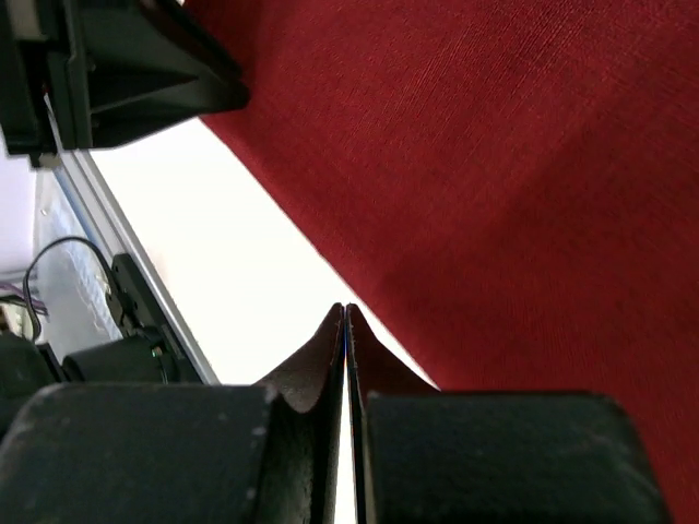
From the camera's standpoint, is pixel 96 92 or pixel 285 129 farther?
pixel 285 129

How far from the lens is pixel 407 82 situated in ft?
0.506

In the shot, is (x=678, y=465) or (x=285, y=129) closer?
(x=678, y=465)

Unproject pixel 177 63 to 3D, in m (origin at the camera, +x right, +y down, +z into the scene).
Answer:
(-0.070, -0.080, 0.171)

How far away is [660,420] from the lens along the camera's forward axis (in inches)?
4.75

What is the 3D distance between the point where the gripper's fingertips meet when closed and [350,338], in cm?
4.1

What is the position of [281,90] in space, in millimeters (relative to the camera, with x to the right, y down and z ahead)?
(-32, -79, 195)

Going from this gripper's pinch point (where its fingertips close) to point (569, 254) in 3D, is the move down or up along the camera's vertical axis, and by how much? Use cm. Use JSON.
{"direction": "up", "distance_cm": 2.0}

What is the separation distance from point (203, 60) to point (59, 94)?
5.7 centimetres

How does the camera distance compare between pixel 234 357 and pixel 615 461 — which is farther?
pixel 234 357

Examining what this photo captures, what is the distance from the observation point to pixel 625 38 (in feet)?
0.359

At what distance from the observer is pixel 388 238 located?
17.1 centimetres

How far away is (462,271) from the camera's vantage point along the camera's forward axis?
15.3cm

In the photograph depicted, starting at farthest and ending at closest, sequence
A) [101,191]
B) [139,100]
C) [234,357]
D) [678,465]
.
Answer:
[101,191], [234,357], [139,100], [678,465]

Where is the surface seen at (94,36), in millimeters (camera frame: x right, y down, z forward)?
(-87, -77, 144)

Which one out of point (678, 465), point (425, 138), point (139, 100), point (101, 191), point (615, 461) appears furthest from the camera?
point (101, 191)

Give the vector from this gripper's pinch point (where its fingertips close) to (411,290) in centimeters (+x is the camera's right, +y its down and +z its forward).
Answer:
(2.6, -0.6, 1.9)

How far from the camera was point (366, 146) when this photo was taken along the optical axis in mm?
171

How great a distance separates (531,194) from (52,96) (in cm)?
16.3

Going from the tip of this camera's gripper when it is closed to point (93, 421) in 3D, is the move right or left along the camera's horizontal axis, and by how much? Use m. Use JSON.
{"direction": "left", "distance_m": 0.017}

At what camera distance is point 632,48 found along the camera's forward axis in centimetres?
10.9

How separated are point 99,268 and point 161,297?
0.118m

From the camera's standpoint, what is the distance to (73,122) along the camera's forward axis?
6.22 inches

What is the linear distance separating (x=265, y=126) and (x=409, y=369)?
153 millimetres

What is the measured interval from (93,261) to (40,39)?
12.88 inches

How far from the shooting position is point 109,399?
33 millimetres

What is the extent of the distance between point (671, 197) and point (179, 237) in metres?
0.273
